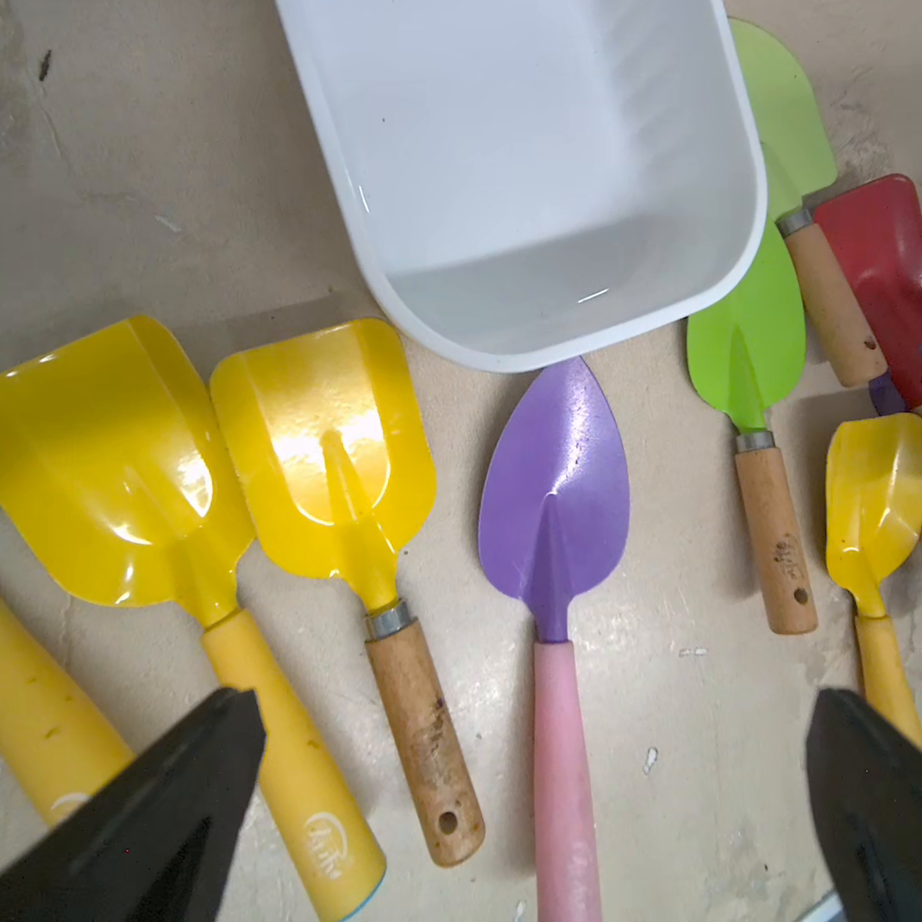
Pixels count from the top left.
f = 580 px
Which side should I shove the red shovel at (883, 264) from, right or left, so it slides out of the frame across the closer side edge?
Answer:
left
If this photo were rotated 180 degrees, which would then sit nearer the top edge, the red shovel at (883, 264) or the pink handle at (565, 776)?
Answer:
the pink handle
In a coordinate system for this image where y increases upward, would the red shovel at (883, 264) get a lower y value than the pink handle at (565, 776)?
Answer:
no
Which direction, right or left as seen in the image, should the red shovel at (883, 264) be nudged to get it closer to the pink handle at (565, 776)?
Answer:
left
